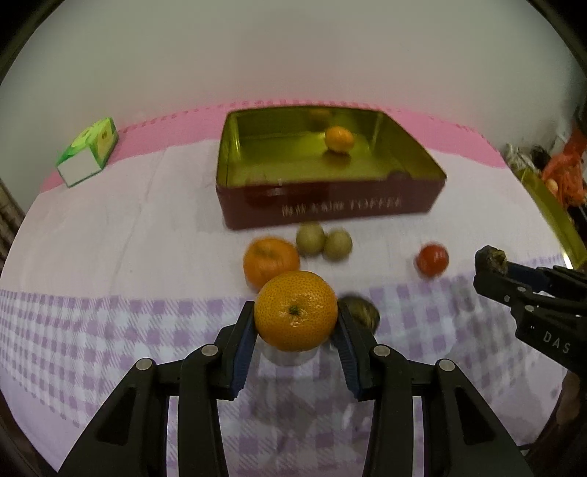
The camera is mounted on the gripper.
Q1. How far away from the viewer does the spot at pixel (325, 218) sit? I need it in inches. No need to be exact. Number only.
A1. 8

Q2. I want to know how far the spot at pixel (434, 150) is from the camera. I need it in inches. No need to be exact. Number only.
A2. 13

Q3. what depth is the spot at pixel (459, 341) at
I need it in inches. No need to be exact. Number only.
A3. 6

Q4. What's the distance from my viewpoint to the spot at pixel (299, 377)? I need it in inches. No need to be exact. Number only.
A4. 5

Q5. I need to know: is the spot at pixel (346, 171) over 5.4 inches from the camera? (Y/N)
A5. Y.

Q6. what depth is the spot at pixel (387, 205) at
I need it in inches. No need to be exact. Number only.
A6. 8

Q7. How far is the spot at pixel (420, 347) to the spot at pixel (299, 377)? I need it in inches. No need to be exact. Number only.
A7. 4

